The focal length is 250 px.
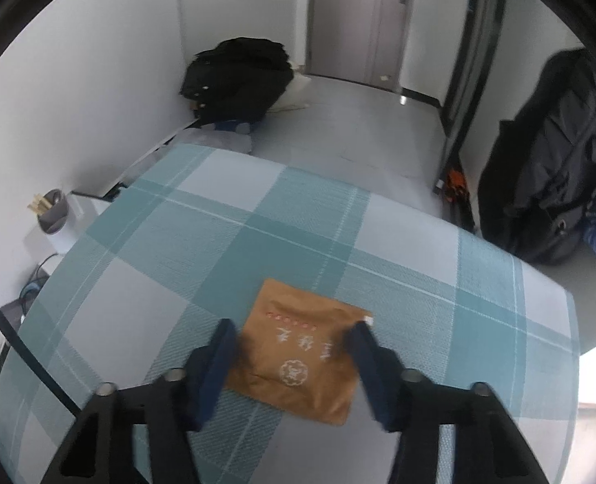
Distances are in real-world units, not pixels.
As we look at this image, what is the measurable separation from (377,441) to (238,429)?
67mm

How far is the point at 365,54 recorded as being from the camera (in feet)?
5.539

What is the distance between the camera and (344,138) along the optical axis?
1141mm

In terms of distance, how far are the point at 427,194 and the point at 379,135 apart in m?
0.495

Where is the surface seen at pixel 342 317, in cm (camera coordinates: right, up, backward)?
(2.3, -3.9, -12.5)

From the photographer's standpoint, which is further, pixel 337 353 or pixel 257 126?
pixel 257 126

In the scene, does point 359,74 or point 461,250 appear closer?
point 461,250

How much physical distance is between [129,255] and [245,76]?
2.960ft

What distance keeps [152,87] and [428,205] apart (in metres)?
1.187

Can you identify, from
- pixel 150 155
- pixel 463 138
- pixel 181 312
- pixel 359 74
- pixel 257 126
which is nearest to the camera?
pixel 181 312

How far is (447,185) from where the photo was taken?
84.2 centimetres

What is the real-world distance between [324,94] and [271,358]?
1872 millimetres

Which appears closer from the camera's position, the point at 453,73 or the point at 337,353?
the point at 337,353

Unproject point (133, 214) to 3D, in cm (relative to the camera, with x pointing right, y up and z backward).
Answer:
(-13.3, 2.5, -17.2)

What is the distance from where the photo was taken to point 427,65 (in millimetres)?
1531

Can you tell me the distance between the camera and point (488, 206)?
0.378m

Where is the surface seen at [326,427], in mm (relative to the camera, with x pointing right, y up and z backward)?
(14, -86, -93)

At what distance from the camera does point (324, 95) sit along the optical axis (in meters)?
1.571

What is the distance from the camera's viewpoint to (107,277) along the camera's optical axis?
5.38 inches

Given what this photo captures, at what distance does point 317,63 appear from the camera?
1.909 meters

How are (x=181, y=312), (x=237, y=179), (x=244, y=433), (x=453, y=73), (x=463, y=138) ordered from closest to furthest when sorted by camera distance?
(x=244, y=433)
(x=181, y=312)
(x=237, y=179)
(x=463, y=138)
(x=453, y=73)

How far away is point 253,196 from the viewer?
18.4 centimetres

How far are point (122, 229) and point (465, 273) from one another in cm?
25.7
